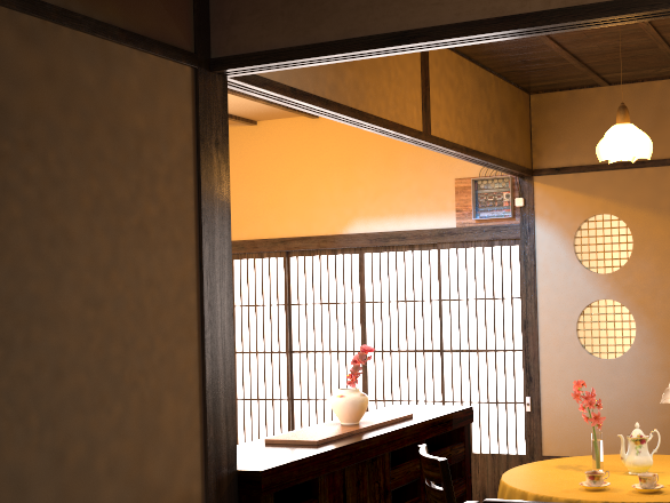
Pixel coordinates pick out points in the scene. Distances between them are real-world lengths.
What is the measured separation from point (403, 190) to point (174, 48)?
423 centimetres

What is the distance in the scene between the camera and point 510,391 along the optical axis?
905 centimetres

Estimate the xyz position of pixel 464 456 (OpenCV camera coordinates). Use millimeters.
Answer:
(722, 1144, 5580)

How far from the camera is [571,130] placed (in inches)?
278

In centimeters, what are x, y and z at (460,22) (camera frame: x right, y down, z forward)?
(41, -75, 332)

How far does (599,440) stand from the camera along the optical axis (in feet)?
16.3

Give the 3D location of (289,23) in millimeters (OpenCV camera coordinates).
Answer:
(-156, -806, 3638)

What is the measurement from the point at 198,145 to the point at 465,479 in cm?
277

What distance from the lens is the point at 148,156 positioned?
348 centimetres

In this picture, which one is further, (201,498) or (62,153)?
(201,498)

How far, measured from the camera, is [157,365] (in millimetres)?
3460

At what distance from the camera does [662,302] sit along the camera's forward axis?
6726 millimetres

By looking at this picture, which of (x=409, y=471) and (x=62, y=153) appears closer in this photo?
(x=62, y=153)

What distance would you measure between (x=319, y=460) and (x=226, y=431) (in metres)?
0.53

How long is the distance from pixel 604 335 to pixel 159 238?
6.55 metres

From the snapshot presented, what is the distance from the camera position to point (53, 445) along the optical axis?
3033mm

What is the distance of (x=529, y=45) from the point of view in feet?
19.2

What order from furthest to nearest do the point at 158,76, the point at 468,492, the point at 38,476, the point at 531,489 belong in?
the point at 468,492 > the point at 531,489 > the point at 158,76 > the point at 38,476

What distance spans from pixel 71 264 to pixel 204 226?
2.18 feet

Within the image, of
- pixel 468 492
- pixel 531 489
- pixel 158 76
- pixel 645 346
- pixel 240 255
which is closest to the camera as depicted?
pixel 158 76

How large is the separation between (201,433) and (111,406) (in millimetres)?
487

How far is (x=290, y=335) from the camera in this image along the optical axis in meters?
8.18

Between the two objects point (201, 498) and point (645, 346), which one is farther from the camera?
point (645, 346)
